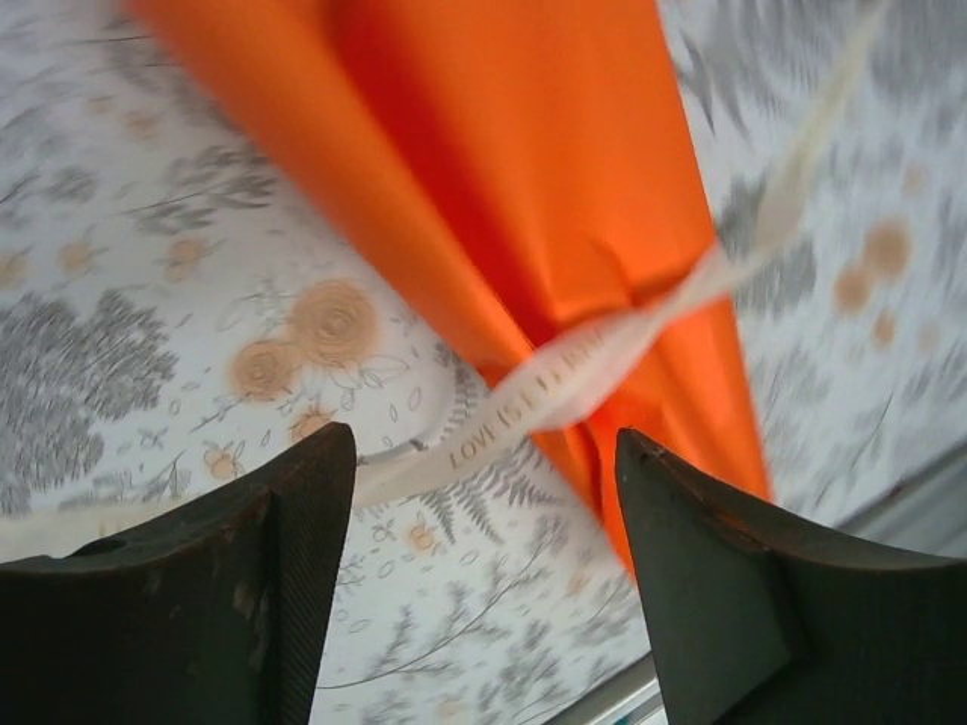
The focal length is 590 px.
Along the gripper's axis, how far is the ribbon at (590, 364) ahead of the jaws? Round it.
9 cm

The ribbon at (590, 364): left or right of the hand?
right

